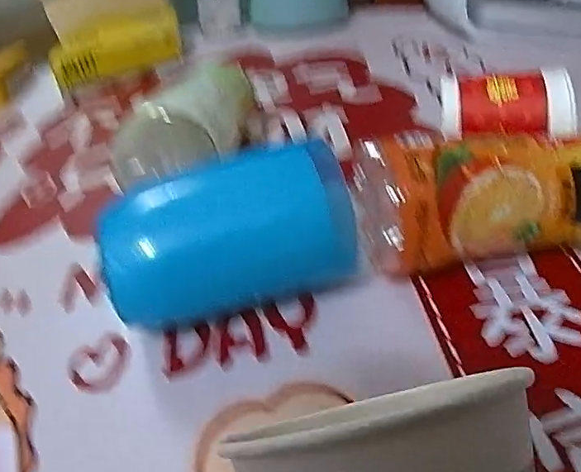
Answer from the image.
depth at the red-labelled can at pixel (511, 100):
26.9 centimeters
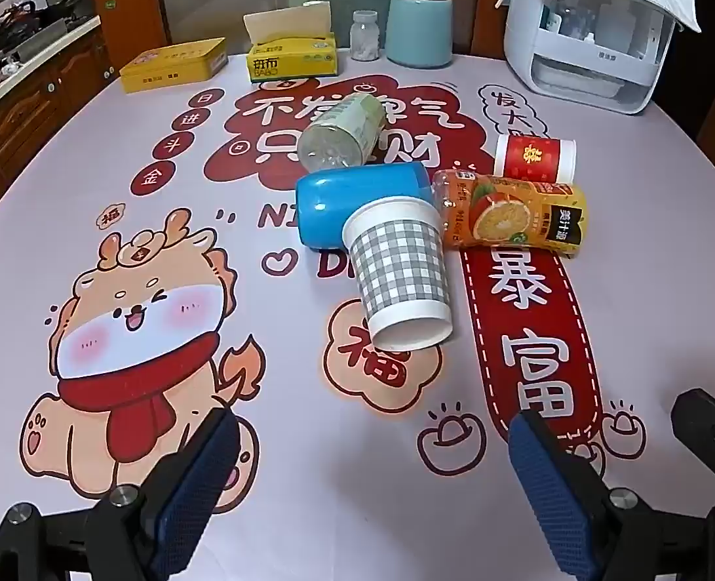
depth at the white appliance at pixel (588, 40):
44.5 centimeters
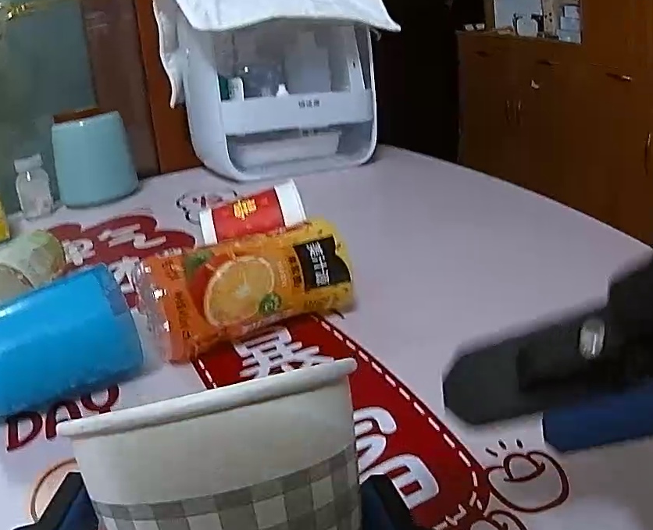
depth at the blue cup at pixel (49, 351):
21.1 centimeters
